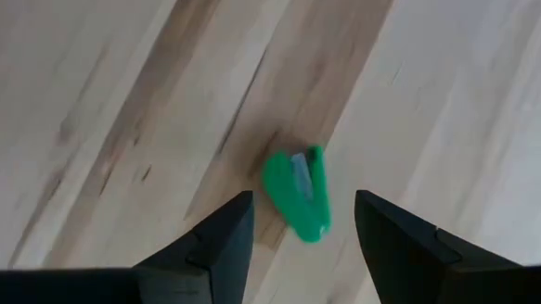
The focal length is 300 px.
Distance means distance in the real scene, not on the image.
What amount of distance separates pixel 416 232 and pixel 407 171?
81mm

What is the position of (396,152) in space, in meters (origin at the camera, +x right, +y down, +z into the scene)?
(0.062, 0.000, 0.144)

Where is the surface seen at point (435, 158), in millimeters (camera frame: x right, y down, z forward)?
(82, 3, 146)

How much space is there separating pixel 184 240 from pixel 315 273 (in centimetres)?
9.0

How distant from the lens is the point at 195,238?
0.230 feet

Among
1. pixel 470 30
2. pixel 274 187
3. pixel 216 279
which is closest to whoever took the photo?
pixel 216 279

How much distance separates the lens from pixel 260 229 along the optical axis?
0.14 metres

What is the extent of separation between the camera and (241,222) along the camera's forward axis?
3.25 inches

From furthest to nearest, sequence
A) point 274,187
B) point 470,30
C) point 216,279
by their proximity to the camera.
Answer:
point 470,30 > point 274,187 > point 216,279

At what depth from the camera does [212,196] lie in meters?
0.14

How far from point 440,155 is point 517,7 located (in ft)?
0.29

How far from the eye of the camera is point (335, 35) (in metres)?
0.14

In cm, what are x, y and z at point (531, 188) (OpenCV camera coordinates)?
(13.6, 1.9, 15.0)

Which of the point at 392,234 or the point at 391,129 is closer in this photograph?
the point at 392,234

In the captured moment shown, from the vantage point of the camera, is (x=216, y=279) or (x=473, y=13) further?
(x=473, y=13)

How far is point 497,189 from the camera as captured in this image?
149 millimetres

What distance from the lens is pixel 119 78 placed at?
134mm

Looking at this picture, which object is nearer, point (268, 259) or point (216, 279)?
point (216, 279)

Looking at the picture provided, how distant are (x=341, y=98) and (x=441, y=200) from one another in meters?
0.07

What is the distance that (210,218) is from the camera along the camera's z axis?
82mm

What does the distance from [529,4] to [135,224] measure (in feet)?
0.74

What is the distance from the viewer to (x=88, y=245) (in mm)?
132

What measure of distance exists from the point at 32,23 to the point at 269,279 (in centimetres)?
15.3
